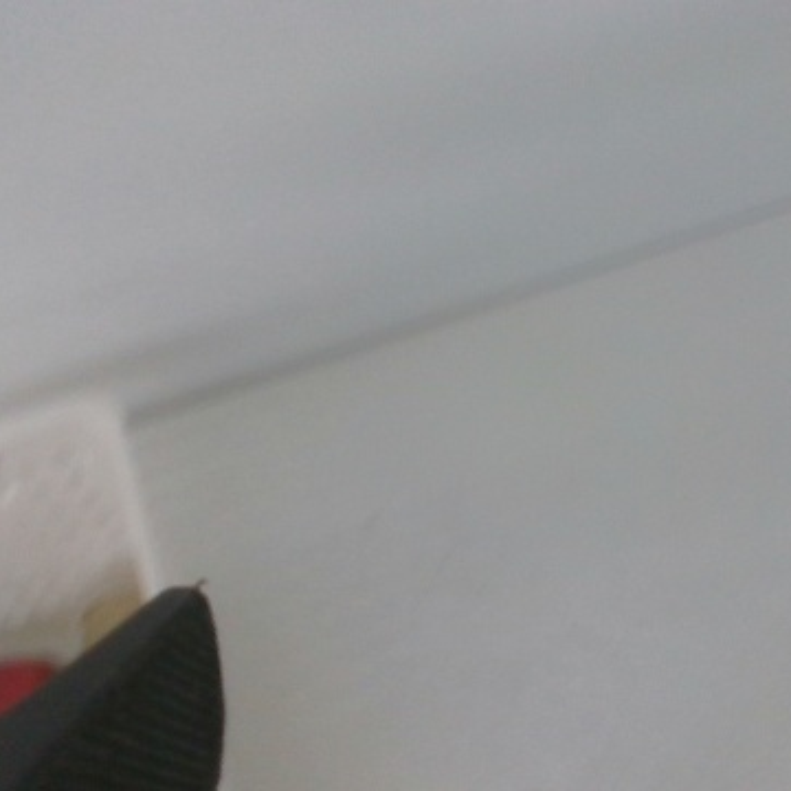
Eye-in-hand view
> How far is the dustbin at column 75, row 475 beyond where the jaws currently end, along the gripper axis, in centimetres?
30.7 cm
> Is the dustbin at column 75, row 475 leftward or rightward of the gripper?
Left
